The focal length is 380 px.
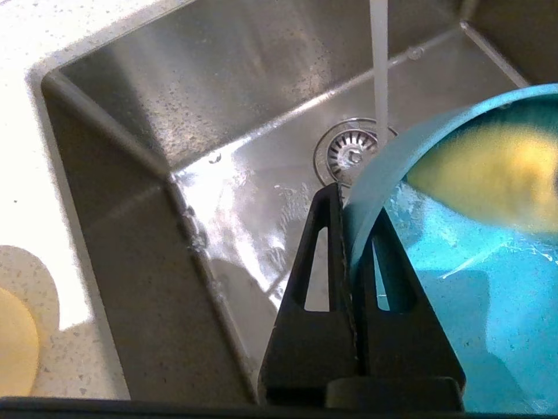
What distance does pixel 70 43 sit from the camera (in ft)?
1.103

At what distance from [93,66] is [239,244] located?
24.4cm

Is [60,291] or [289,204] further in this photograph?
[289,204]

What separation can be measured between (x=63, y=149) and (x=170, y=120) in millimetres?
151

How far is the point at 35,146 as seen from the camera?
1.000 ft

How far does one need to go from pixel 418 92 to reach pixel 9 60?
44.9 cm

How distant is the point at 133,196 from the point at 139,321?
14.8 centimetres

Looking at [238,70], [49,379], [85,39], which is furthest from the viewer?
[238,70]

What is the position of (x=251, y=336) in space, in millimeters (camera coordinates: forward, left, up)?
(435, 31, -146)

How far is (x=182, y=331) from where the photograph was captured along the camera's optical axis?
34.5cm

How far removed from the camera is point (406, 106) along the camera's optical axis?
0.495m

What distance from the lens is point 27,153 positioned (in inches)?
11.95

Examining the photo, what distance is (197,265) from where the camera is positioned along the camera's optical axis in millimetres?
469

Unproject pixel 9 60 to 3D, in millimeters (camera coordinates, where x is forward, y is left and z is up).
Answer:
(339, 230, 127)

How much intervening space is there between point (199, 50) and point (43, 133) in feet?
0.536

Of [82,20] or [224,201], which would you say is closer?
[82,20]

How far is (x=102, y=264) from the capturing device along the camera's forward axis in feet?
0.932

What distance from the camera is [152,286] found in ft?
1.109

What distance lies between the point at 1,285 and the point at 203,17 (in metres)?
0.273

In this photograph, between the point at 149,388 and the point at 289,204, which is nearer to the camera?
the point at 149,388

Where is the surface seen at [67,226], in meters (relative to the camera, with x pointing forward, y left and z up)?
(0.274, 0.147, -0.012)

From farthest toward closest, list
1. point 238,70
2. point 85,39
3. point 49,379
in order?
point 238,70
point 85,39
point 49,379

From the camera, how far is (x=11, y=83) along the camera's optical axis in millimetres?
330
